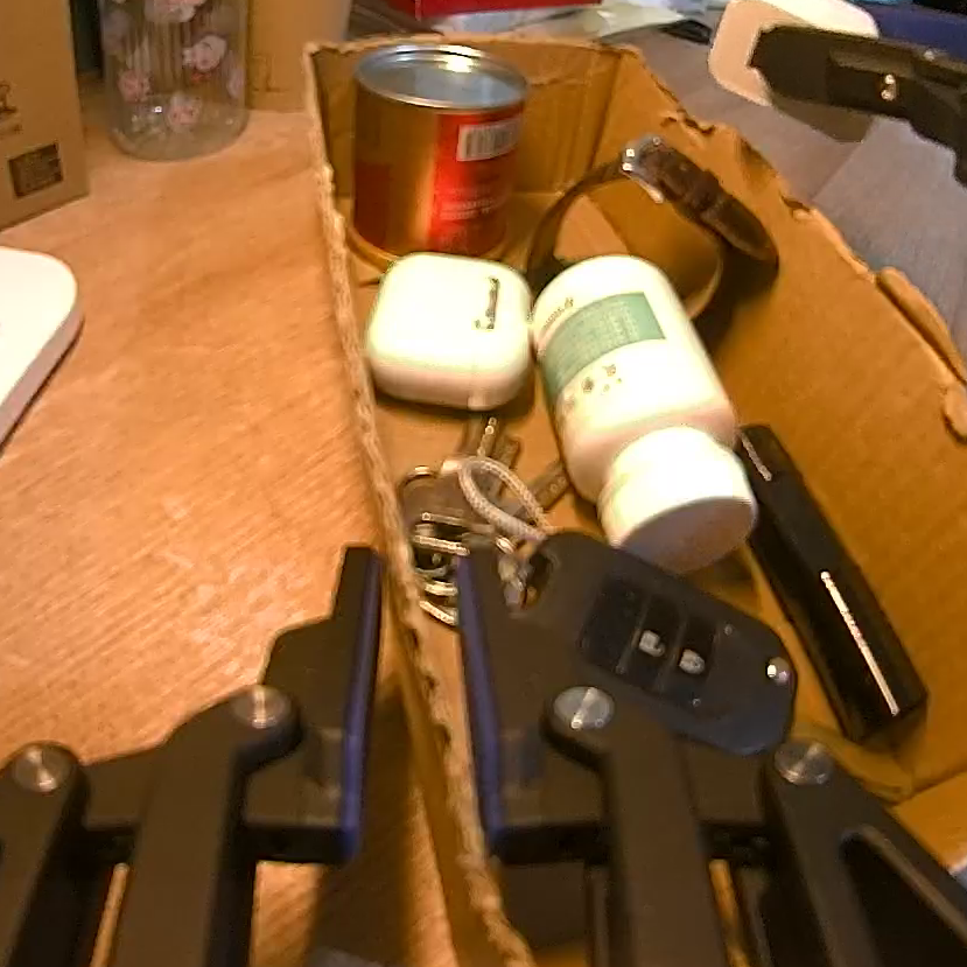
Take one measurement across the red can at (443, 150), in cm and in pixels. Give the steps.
True span ≈ 5.0 cm
Edges: (352, 148), (517, 153)
Span in the image = sqrt((517 - 352)^2 + (153 - 148)^2) = 165 px
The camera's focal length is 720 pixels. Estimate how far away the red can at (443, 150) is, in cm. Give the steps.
Depth = focal length * true span / span in the image = 720 * 5.0 / 165 = 21.8 cm
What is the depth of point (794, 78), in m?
0.145
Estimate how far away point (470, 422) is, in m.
0.190
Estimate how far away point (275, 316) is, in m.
0.221
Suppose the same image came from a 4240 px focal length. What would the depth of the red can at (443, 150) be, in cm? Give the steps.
Depth = focal length * true span / span in the image = 4240 * 5.0 / 165 = 128.5 cm
